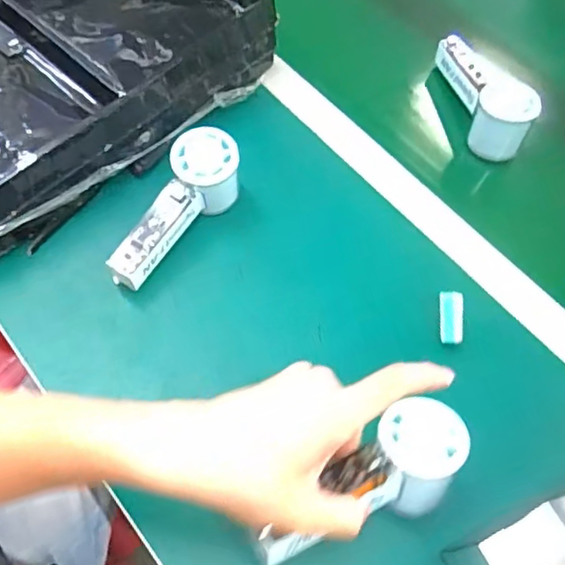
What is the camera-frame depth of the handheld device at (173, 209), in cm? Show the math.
Opposite edges: (226, 132), (135, 291)
True size across the line of sight ≈ 16.0 cm
Size in pixels = √((226 − 135)² + (291 − 132)²) = 183 px
Focal length ≈ 590 px
Distance from the camera = focal length × true size / size in pixels = 590 × 16.0 / 183 = 51.6 cm
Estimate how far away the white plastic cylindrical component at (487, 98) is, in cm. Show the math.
Opposite edges: (437, 48), (537, 118)
True size across the line of sight ≈ 12.7 cm
Size in pixels = √((537 − 437)² + (118 − 48)²) = 122 px
Distance from the camera = focal length × true size / size in pixels = 590 × 12.7 / 122 = 61.4 cm
